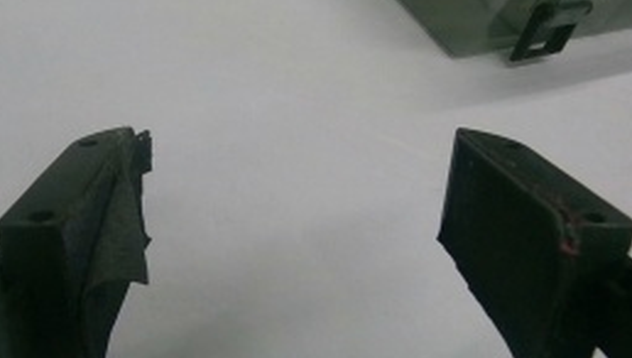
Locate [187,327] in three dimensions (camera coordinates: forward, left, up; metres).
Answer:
(0.118, 0.030, -0.034)

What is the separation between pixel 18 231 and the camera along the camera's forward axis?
2.75 inches

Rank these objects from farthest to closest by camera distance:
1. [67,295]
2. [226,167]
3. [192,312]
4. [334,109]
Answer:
[334,109] → [226,167] → [192,312] → [67,295]

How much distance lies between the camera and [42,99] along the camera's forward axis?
0.484ft

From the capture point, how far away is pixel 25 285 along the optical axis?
0.07 meters

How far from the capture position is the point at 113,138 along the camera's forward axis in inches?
3.92

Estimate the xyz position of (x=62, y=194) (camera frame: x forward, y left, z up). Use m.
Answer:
(0.078, 0.039, -0.002)

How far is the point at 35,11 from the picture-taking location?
17.0 cm

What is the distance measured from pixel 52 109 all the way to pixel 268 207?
68 mm

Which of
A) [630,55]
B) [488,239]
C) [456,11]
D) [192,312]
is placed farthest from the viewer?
[630,55]

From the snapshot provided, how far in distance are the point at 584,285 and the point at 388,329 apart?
6.1cm

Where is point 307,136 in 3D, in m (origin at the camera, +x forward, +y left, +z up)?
(0.169, 0.003, 0.013)

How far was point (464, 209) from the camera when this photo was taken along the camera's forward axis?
106mm

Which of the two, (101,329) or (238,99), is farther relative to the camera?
(238,99)

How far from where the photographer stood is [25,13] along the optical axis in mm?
168

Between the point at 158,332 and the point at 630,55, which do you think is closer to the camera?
the point at 158,332

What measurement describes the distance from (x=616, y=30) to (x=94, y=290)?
0.922 ft

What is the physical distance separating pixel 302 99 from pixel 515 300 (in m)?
0.11

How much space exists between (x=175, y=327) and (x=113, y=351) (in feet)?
0.05

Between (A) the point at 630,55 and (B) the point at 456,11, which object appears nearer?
(B) the point at 456,11

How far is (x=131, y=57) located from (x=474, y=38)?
13.1 centimetres

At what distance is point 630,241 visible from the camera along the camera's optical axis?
81mm

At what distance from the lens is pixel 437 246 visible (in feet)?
0.51
